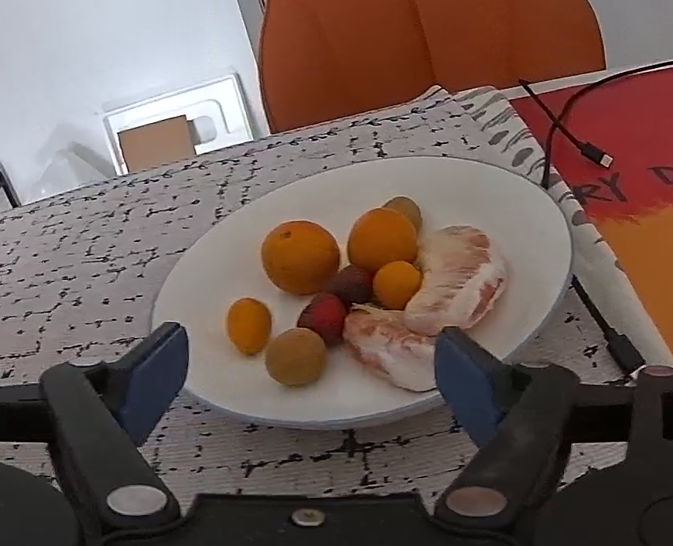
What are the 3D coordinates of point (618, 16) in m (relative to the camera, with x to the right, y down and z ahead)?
(0.651, -0.558, 1.103)

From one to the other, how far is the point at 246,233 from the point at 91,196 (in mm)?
286

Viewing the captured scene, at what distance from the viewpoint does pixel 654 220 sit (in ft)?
1.00

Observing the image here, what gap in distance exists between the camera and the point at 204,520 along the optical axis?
0.187 feet

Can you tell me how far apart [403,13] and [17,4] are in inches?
56.41

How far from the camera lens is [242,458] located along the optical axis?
9.40 inches

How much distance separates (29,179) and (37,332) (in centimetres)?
177.2

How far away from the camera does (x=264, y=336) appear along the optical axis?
278 mm

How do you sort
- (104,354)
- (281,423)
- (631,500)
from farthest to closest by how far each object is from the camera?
(104,354), (281,423), (631,500)

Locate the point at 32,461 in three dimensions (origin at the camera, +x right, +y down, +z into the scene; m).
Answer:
(-0.145, 0.096, 0.243)

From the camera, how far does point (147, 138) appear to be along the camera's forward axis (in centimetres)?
171.6

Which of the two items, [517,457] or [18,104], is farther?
[18,104]

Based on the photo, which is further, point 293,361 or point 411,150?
point 411,150

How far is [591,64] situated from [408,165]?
1.645 ft

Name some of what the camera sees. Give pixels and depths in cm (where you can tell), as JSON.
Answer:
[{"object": "white plate", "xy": [524, 197], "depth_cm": 28.5}, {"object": "brownish round fruit", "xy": [296, 357], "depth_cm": 25.1}, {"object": "black cable", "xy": [592, 153]}]

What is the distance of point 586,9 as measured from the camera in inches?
26.42

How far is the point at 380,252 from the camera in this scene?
0.952 feet

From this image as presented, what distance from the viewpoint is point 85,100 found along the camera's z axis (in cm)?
169.4
